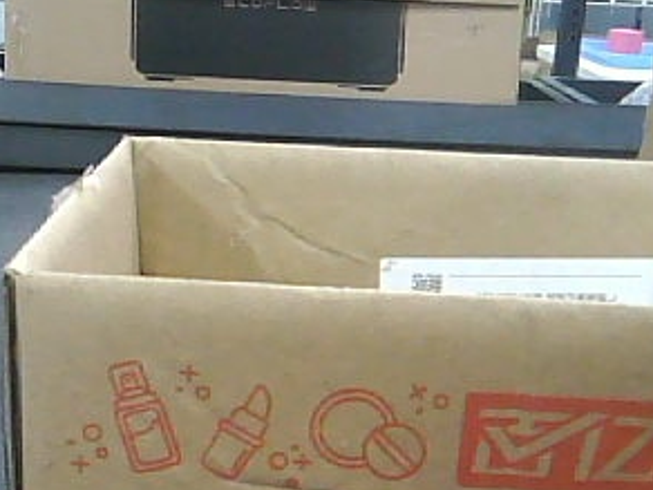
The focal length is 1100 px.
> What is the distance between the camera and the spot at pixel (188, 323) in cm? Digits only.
23.7
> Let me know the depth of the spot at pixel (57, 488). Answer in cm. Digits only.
24.5
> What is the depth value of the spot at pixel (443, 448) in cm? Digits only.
24.3
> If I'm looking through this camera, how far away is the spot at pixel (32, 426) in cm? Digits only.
24.1
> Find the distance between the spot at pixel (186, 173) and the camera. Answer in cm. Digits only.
37.9
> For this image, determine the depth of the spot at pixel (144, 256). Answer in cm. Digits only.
38.4
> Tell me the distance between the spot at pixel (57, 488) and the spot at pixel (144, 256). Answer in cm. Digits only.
14.8
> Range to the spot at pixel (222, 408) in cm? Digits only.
24.2
